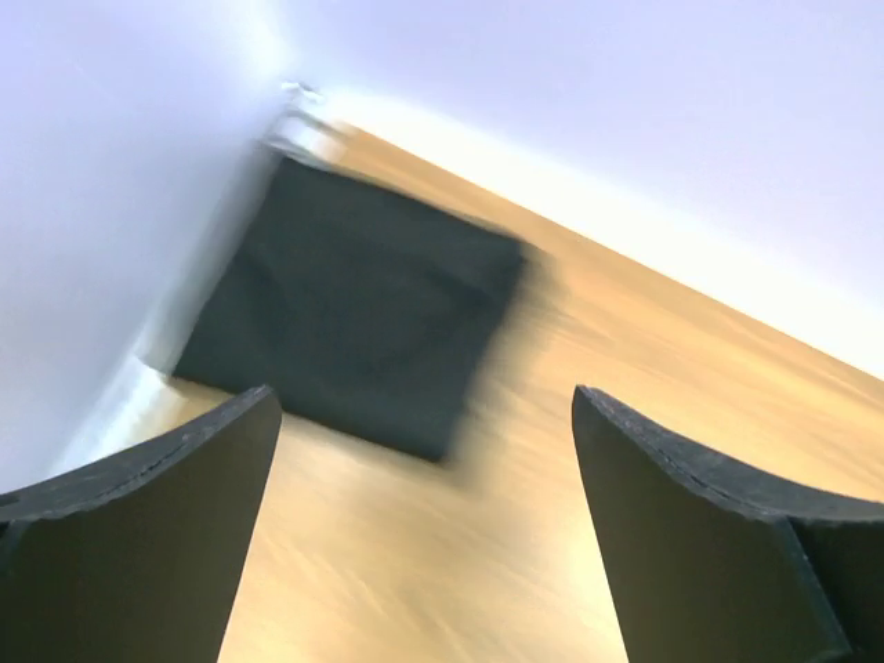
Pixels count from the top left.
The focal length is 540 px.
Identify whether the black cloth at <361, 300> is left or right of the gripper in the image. left
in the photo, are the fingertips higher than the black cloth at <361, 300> no
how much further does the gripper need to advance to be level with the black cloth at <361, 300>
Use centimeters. 21.3
